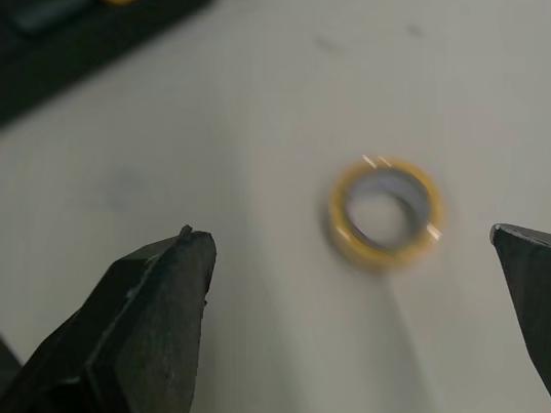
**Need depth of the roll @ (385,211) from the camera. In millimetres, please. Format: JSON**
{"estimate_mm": 164}

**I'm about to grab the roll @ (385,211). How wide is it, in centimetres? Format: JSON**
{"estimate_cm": 4}

